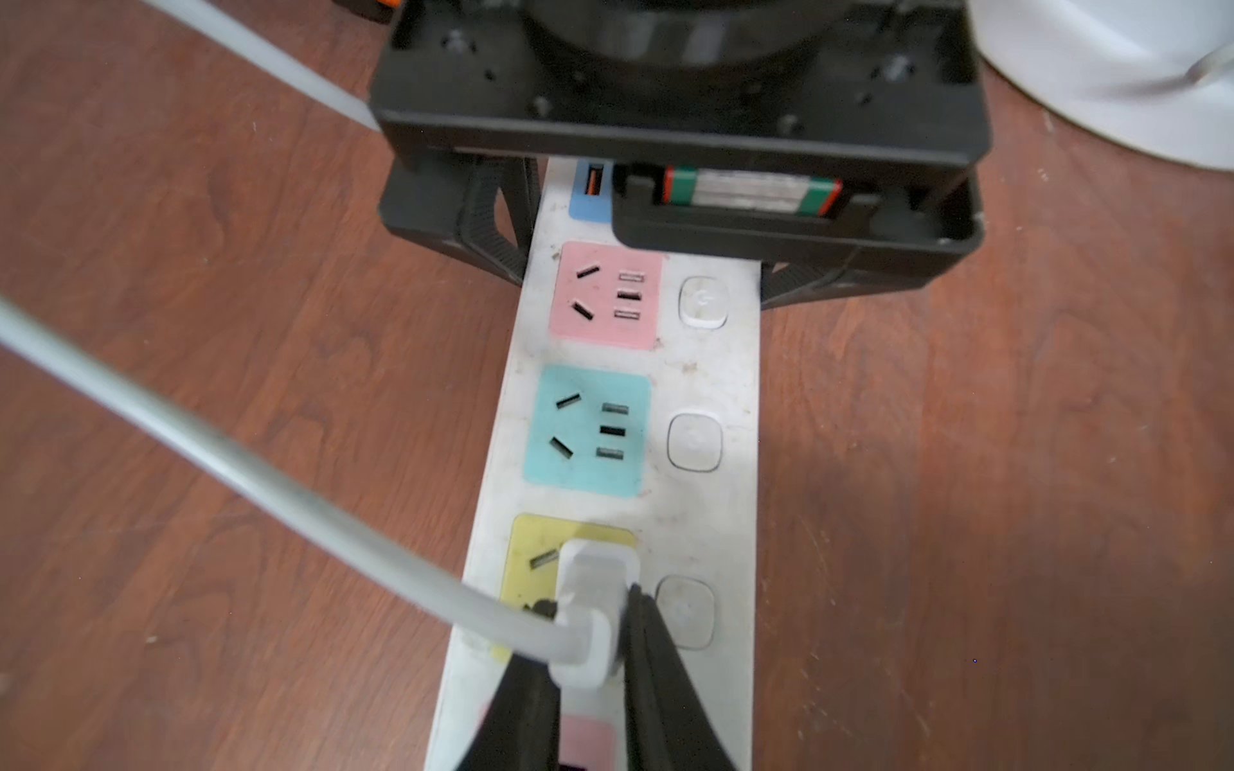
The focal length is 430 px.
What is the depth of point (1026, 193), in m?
0.185
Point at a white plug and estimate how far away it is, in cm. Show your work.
Position in the image: (598, 595)
Endpoints: (556, 612), (621, 618)
Apparent size = sqrt((621 - 556)^2 + (618 - 612)^2) = 65 px
Real size ≈ 1.2 cm
Depth = focal length * real size / apparent size = 430 * 1.2 / 65 = 7.9 cm
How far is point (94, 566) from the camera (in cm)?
14.3
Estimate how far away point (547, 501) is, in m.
0.116
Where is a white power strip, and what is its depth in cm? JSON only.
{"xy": [688, 512], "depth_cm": 11.5}
